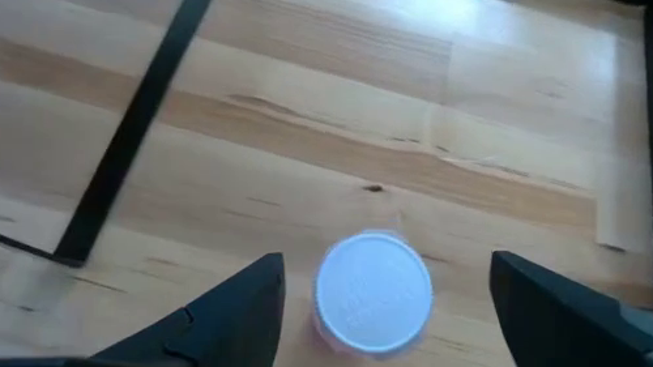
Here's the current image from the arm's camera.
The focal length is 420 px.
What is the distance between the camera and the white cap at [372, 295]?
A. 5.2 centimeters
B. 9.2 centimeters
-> B
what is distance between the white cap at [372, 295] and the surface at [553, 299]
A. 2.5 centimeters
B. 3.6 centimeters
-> B
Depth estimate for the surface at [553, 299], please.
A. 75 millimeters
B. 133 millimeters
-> A
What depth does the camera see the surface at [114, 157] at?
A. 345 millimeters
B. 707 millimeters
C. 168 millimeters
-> C
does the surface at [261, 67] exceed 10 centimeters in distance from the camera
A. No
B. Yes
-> B
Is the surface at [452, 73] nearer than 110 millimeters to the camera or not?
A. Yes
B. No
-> B
